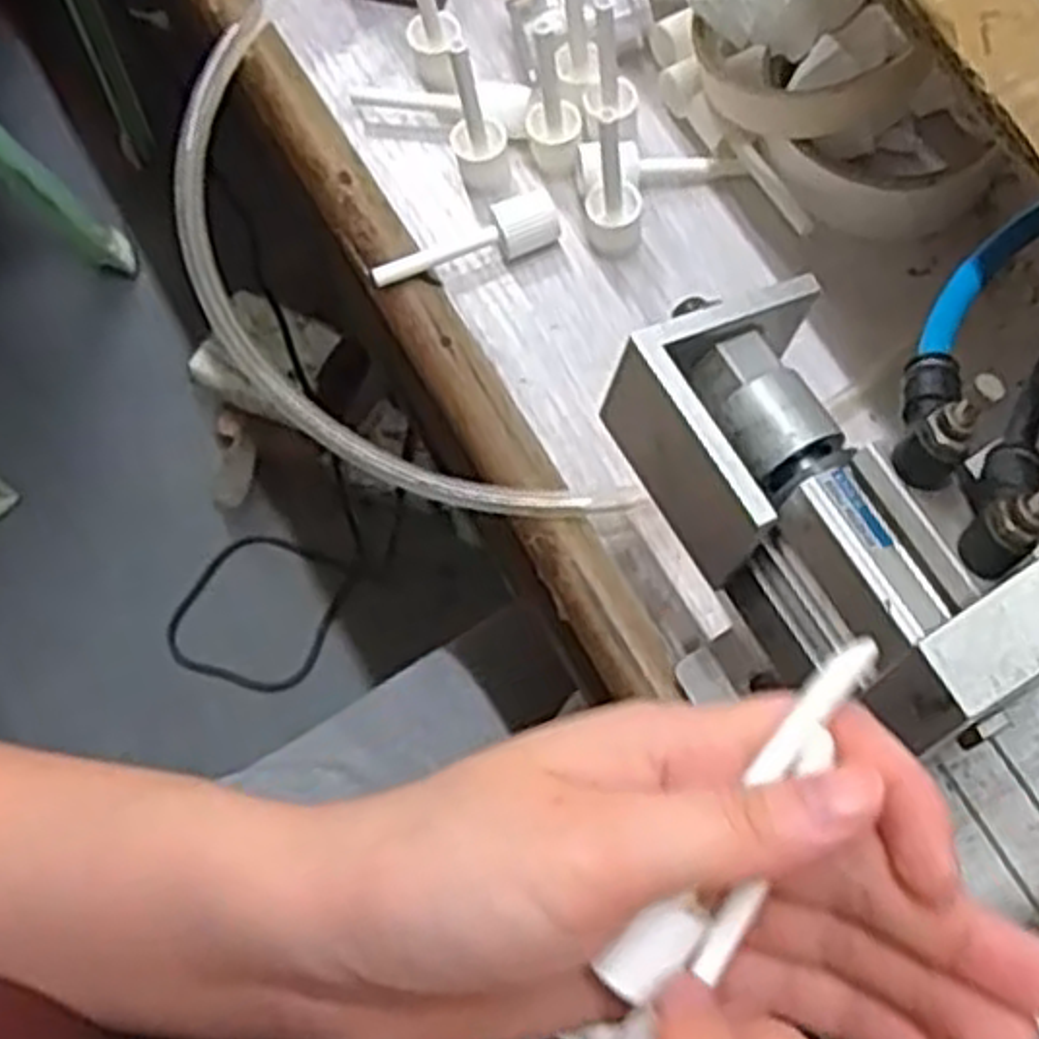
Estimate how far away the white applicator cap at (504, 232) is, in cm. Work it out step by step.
Endpoints: (373, 283), (558, 211)
Real size ≈ 6.8 cm
Size in pixels = √((558 − 373)² + (283 − 211)²) = 199 px
Focal length ≈ 1200 px
Depth = focal length × real size / size in pixels = 1200 × 6.8 / 199 = 41.0 cm
